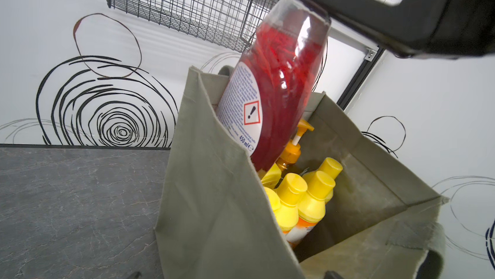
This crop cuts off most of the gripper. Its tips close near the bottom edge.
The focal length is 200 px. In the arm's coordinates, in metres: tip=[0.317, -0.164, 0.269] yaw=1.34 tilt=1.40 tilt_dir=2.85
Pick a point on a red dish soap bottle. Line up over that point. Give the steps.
Red dish soap bottle: pixel (264, 99)
Spot straight below the gripper: below the image
Error right in the image: about 0.007 m
Error up in the image: about 0.102 m
Image right, in the arm's axes = (cos(yaw), sin(yaw)) = (cos(1.34), sin(1.34)) = (0.229, 0.973)
Image up, in the arm's axes = (-sin(yaw), cos(yaw)) = (-0.973, 0.229)
Move = error right * image right + error up * image up = 0.007 * (0.229, 0.973) + 0.102 * (-0.973, 0.229) = (-0.098, 0.030) m
Target = tip + move = (0.317, -0.164) + (-0.098, 0.030) = (0.219, -0.134) m
Length of the move = sqrt((-0.098)^2 + 0.030^2) = 0.102 m
Lined up to begin with (within 0.02 m)? 0.102 >= 0.02, so no
